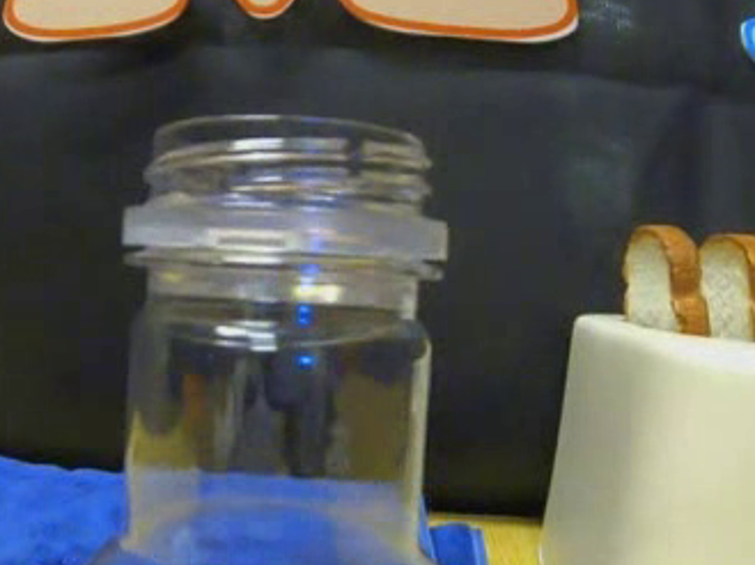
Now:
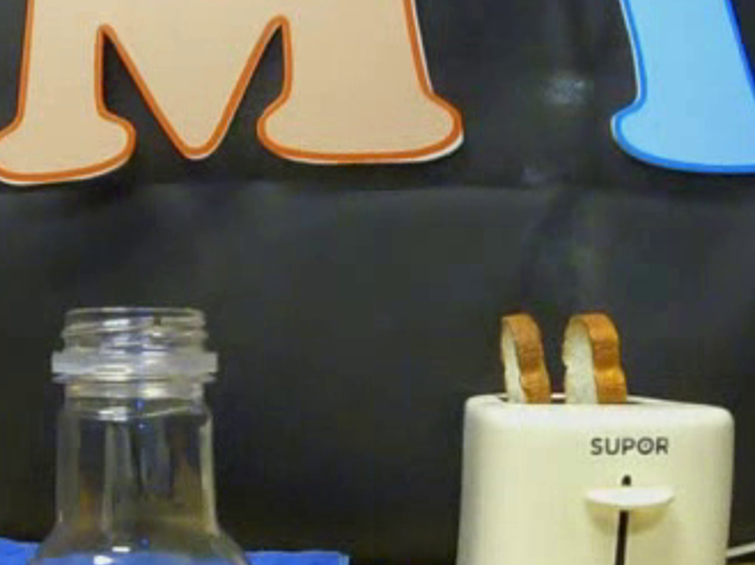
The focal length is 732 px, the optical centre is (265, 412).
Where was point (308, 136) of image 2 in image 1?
[399, 3]
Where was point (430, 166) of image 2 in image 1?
[539, 48]
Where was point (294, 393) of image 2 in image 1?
hidden
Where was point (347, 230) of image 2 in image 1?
[442, 113]
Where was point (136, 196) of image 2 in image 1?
[186, 59]
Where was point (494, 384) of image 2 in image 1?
[610, 302]
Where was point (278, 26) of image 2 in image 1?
out of view
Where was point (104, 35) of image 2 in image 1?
out of view
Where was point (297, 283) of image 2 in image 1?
hidden
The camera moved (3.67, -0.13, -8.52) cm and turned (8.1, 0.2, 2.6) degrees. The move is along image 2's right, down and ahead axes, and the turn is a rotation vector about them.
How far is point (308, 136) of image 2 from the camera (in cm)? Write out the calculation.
Same point in image 1: (399, 3)
Lens distortion: too large to triangulate
Depth by eye ~ 49.1 cm
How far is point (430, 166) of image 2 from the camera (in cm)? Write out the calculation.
Same point in image 1: (539, 48)
Lens distortion: too large to triangulate
Depth by eye ~ 48.7 cm
